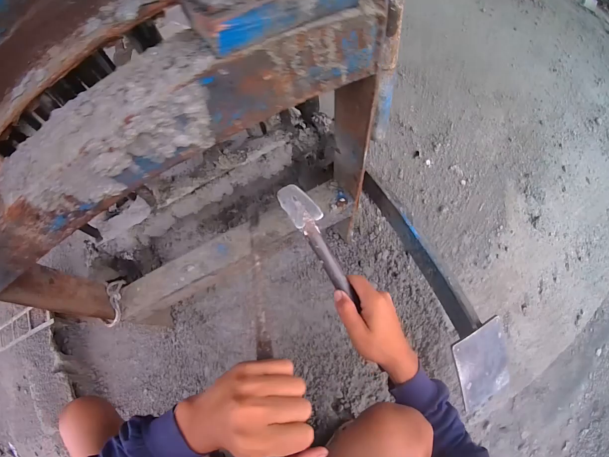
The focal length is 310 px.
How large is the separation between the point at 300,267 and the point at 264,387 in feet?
1.496

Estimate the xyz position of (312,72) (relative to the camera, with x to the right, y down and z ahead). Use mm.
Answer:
(8, -107, 190)

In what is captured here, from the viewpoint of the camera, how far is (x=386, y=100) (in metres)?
0.507

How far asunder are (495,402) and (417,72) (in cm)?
97.4

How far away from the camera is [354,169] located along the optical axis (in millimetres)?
386

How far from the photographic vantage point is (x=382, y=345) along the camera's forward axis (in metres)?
0.331

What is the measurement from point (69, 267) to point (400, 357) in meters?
0.940

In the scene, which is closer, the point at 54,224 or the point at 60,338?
the point at 54,224

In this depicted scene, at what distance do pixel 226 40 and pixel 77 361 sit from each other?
863mm

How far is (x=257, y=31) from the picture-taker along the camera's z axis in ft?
0.476

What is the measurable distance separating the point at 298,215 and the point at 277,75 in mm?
165

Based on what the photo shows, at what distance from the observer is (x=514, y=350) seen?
569 mm

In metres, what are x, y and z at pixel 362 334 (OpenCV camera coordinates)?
(0.070, 0.122, 0.335)

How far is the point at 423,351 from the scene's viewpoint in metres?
0.581

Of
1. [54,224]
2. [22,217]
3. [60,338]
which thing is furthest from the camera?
[60,338]

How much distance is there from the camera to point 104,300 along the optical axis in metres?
0.385

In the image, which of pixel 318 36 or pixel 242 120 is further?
pixel 242 120

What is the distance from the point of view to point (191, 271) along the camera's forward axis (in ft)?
1.413

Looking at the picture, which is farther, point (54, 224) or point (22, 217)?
point (54, 224)

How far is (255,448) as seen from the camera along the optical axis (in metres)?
0.166

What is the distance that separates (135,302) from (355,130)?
0.404 m

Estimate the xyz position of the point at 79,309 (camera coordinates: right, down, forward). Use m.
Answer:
(-0.302, 0.107, 0.319)

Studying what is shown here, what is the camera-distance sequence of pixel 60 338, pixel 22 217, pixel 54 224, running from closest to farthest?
pixel 22 217 → pixel 54 224 → pixel 60 338
